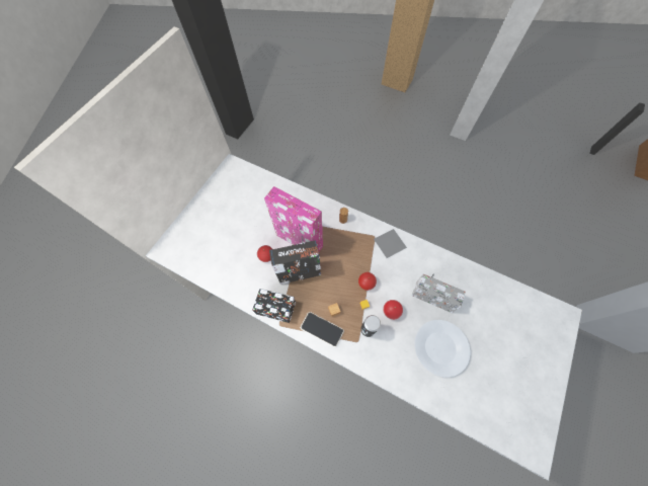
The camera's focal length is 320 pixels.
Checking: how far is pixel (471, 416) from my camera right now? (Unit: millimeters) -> 1027 mm
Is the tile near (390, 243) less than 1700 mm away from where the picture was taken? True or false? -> true
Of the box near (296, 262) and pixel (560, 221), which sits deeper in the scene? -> pixel (560, 221)
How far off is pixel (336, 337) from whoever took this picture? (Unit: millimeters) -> 1124 mm
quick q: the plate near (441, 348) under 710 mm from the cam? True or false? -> false
